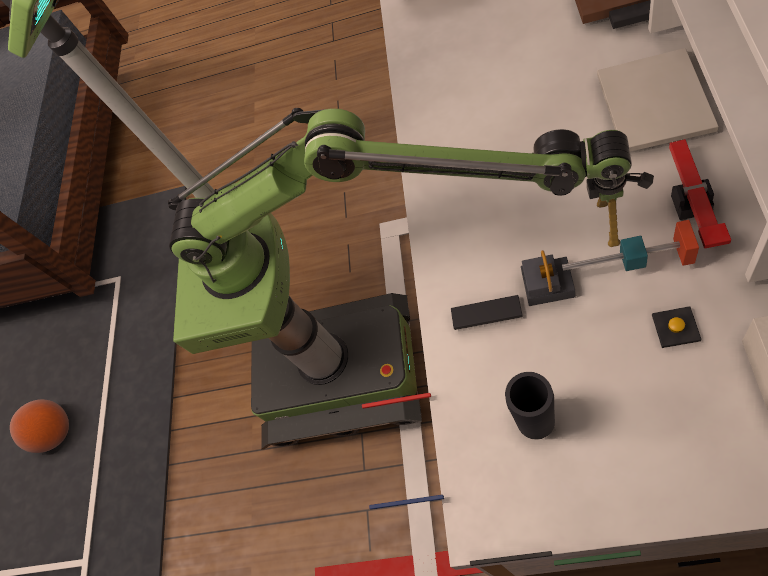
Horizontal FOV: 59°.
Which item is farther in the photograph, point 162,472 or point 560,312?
point 162,472

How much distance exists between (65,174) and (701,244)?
104.11 inches

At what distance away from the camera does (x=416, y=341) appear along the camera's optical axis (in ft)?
8.715

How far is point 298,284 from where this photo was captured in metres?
2.924

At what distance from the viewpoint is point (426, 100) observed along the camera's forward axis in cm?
217.4

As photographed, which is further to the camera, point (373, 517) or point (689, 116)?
point (373, 517)

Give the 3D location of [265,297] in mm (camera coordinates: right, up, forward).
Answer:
(-308, -25, 1762)

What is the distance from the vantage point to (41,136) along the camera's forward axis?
3.064 meters

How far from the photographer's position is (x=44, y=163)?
9.995ft

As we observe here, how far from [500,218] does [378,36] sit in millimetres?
1946

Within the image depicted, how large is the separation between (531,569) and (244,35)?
10.160ft

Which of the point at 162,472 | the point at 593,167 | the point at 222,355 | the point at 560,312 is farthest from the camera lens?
the point at 222,355

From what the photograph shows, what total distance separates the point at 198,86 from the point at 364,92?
98.0 centimetres

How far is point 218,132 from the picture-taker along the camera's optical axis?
3.473 metres

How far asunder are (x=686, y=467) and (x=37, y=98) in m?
3.076

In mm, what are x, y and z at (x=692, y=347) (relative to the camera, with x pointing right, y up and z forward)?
(731, -141, 1609)

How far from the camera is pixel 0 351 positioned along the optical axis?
317.2 cm

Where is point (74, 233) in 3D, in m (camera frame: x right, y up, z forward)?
(-1.360, 0.240, 2.984)

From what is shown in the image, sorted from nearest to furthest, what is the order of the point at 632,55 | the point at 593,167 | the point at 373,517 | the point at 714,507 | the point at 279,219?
the point at 593,167 < the point at 714,507 < the point at 632,55 < the point at 373,517 < the point at 279,219

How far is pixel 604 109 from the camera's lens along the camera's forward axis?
1.977 metres

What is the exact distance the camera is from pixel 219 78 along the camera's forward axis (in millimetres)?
3657

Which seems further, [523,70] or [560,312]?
[523,70]

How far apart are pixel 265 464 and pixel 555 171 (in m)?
1.762
